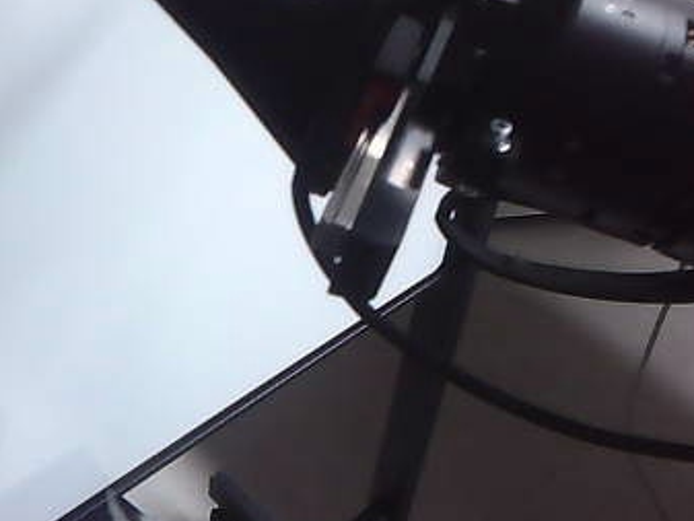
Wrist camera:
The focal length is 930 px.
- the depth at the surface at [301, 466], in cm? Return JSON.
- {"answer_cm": 147.2}
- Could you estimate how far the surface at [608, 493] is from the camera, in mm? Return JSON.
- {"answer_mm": 1493}
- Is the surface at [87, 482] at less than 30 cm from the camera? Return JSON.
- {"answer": false}
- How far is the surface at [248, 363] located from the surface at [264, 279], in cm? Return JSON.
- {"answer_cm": 7.0}
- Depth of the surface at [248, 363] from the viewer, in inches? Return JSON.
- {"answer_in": 23.9}
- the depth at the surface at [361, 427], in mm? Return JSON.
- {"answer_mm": 1540}
